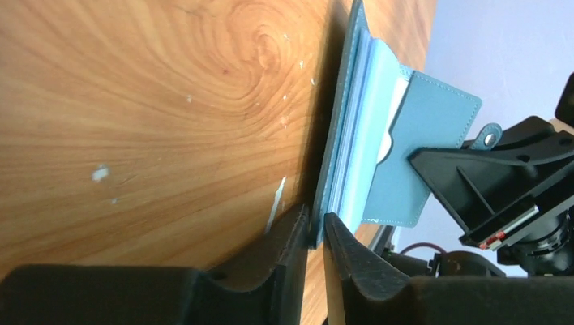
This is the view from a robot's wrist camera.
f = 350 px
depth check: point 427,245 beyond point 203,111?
yes
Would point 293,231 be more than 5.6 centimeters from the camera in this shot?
yes
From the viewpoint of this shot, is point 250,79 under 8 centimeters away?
no
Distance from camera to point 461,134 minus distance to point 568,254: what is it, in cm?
-5.1 centimeters
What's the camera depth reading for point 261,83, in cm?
10.4 centimeters
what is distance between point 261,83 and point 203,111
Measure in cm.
2.7 centimeters
